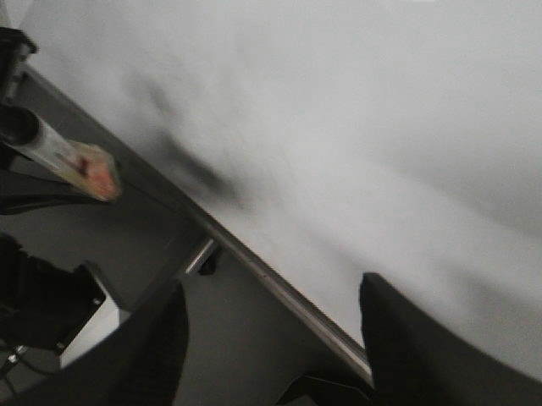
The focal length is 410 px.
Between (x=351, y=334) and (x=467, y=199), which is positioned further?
(x=351, y=334)

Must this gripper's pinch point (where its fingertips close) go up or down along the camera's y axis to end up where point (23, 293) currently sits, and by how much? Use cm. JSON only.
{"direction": "down", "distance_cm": 7.8}

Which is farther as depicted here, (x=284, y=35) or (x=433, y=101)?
(x=284, y=35)

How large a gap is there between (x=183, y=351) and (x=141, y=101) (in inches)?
13.57

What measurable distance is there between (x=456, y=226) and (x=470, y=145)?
36mm

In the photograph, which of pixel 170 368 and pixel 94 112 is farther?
pixel 94 112

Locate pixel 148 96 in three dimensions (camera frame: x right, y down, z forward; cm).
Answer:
(-11.8, -9.1, 39.0)

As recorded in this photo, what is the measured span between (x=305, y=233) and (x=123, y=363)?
0.640 feet

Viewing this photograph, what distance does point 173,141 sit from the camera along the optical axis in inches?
14.92

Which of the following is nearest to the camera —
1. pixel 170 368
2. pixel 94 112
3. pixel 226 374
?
pixel 170 368

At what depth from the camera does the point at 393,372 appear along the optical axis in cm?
9.3

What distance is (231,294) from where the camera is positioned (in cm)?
145.8

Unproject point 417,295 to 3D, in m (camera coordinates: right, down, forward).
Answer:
(0.070, 0.050, 0.204)

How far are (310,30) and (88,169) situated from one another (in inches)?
5.54

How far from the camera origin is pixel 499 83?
0.144m

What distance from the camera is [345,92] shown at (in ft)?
0.654

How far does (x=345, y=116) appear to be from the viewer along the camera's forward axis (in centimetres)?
20.4

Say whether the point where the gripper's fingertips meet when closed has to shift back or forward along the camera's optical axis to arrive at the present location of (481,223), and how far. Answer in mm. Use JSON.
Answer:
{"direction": "forward", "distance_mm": 48}

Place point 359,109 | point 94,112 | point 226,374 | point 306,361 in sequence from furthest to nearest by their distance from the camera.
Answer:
point 226,374, point 306,361, point 94,112, point 359,109

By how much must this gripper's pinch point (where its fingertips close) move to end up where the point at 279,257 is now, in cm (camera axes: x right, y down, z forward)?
(0.3, 1.4, 18.0)

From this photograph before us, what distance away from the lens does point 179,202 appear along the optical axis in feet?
1.322

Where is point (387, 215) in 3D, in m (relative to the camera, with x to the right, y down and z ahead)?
(0.055, 0.010, 0.203)

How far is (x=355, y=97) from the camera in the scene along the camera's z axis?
0.195 meters

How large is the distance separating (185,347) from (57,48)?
587mm

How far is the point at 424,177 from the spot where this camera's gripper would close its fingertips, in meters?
0.097

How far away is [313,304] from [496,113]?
17.8 centimetres

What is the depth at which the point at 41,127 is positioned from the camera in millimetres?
206
